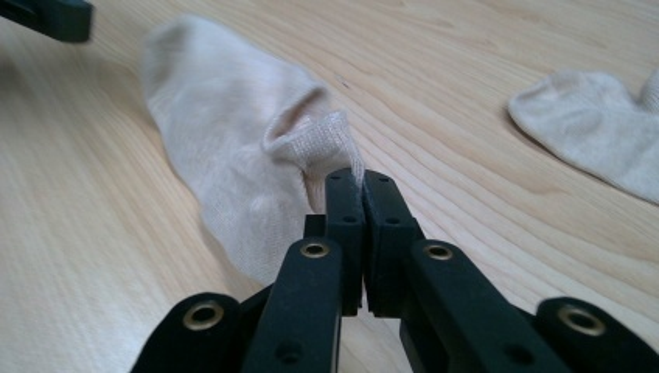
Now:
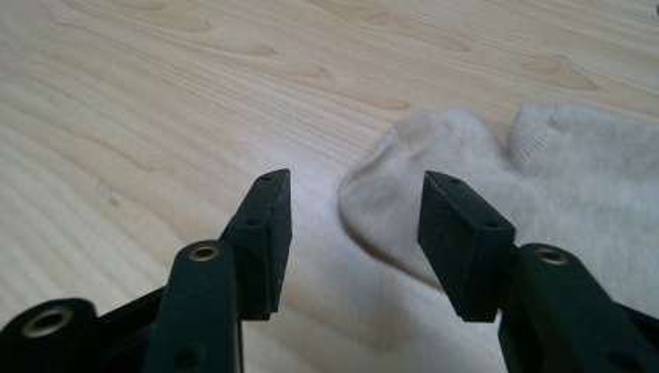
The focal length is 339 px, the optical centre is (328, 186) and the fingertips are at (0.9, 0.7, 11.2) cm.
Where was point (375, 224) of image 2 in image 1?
[534, 123]
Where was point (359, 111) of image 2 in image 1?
[516, 68]
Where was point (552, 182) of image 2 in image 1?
out of view
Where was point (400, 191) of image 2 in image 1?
[555, 107]
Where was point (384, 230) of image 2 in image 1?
[542, 127]
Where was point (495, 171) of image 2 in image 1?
[627, 109]
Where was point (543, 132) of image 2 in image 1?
out of view
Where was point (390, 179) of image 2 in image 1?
[548, 101]
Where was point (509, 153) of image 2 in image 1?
[640, 101]
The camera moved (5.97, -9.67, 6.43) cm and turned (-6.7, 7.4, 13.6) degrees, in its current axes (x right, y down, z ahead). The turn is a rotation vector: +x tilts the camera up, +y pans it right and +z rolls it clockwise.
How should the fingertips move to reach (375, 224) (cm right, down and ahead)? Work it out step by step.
Match in image 1: (534, 123)
Lens distortion: small
Corrected for the turn = (534, 123) rotated by (6.7, -7.4, -13.6) degrees = (461, 46)
Parallax in y = 46 - 224 = -178 px
Pixels from centre = 46 - 186 = -140 px
Depth = (focal length * move down - pixels from centre * move ahead) / parallax = (339 * (-9.67) - (-140) * 6.43) / (-178) = (-3278.13 - (-900.2)) / (-178) = -2377.93 / (-178) = 13.4 cm
Right of the camera = (x - centre x) * depth / focal length = (375 - 328) * 13.4 / 339 = 1.9 cm
Down from the camera = (y - centre y) * depth / focal length = (224 - 186) * 13.4 / 339 = 1.5 cm
Offset = (right, down, depth) - fingertips = (1.9, 1.5, 13.4) - (0.9, 0.7, 11.2) = (1.0, 0.8, 2.2) cm
Between the fingers? no
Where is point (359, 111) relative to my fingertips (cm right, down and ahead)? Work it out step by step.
Match in image 1: (516, 68)
Lens distortion: small
Corrected for the turn = (516, 68) rotated by (6.7, -7.4, -13.6) degrees = (434, -7)
Parallax in y = -7 - 111 = -118 px
Pixels from centre = -7 - 186 = -193 px
Depth = (focal length * move down - pixels from centre * move ahead) / parallax = (339 * (-9.67) - (-193) * 6.43) / (-118) = (-3278.13 - (-1240.99)) / (-118) = -2037.14 / (-118) = 17.3 cm
Right of the camera = (x - centre x) * depth / focal length = (359 - 328) * 17.3 / 339 = 1.6 cm
Down from the camera = (y - centre y) * depth / focal length = (111 - 186) * 17.3 / 339 = -3.8 cm
Offset = (right, down, depth) - fingertips = (1.6, -3.8, 17.3) - (0.9, 0.7, 11.2) = (0.7, -4.5, 6.1) cm
Between the fingers? no
